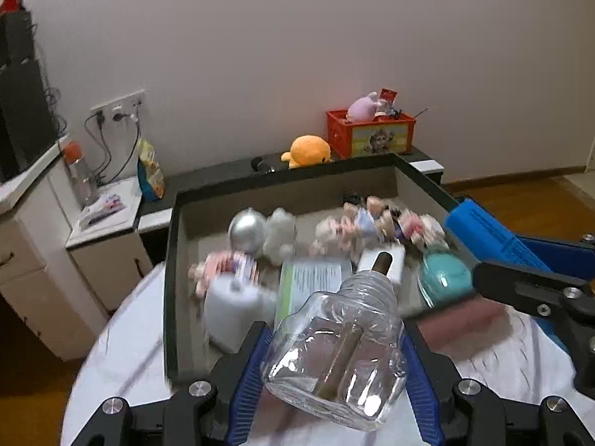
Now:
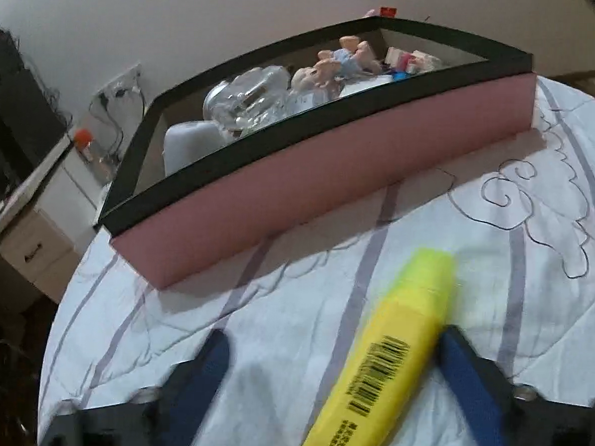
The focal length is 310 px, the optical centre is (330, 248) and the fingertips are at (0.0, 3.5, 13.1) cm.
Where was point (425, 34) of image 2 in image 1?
[434, 194]
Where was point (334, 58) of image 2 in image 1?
[358, 222]
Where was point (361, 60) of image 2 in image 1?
[382, 229]
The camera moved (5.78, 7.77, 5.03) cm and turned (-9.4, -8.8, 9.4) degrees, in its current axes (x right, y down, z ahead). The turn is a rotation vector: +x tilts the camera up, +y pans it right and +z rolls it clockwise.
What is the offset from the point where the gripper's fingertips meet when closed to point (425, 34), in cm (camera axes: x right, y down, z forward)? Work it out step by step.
Match in image 1: (434, 194)
Lens distortion: too large to triangulate
Estimated depth ≈ 22.8 cm
Right of the camera ≈ 8.9 cm
Down from the camera ≈ -20.1 cm
Offset = (right, down, depth) - fingertips = (8.9, -20.1, 22.8) - (0.0, 3.5, 13.1) = (8.9, -23.6, 9.7) cm
Between the fingers? no
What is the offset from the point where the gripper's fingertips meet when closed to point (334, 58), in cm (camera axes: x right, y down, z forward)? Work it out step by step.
Match in image 1: (358, 222)
Lens distortion: too large to triangulate
Estimated depth ≈ 22.2 cm
Right of the camera ≈ 0.3 cm
Down from the camera ≈ -15.8 cm
Offset = (right, down, depth) - fingertips = (0.3, -15.8, 22.2) - (0.0, 3.5, 13.1) = (0.3, -19.3, 9.1) cm
Between the fingers? no
